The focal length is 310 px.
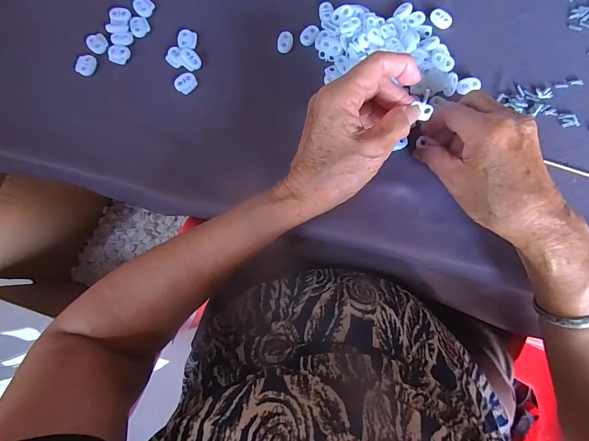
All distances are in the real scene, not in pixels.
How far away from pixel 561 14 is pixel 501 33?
64mm

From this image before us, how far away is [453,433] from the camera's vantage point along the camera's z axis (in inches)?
8.23

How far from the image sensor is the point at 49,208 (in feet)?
2.213

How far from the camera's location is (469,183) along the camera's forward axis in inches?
9.59

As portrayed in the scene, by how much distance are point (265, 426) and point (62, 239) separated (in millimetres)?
746

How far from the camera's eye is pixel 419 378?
0.241 meters

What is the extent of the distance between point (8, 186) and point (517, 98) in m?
0.796

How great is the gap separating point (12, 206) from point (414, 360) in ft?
2.409

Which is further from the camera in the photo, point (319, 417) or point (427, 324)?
point (427, 324)

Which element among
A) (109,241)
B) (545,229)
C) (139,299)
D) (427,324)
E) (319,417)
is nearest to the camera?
(319,417)

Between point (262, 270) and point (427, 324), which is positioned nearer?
point (427, 324)

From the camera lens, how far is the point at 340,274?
336 mm

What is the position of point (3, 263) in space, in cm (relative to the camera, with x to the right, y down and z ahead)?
(-54.7, 8.2, 58.6)

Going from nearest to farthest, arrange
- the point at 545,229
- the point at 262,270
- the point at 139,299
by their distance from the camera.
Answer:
1. the point at 545,229
2. the point at 139,299
3. the point at 262,270

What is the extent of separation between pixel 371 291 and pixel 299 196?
0.452 ft

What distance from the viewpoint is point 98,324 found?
0.244 m

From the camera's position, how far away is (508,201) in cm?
22.4

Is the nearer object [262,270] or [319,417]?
[319,417]

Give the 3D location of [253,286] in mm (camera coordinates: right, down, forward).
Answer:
(-44, 71, 336)

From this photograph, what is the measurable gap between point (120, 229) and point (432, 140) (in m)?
0.729

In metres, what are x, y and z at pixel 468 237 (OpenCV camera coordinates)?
(0.158, 0.016, 0.283)

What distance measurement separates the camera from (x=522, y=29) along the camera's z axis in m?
0.322

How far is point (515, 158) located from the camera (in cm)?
22.1
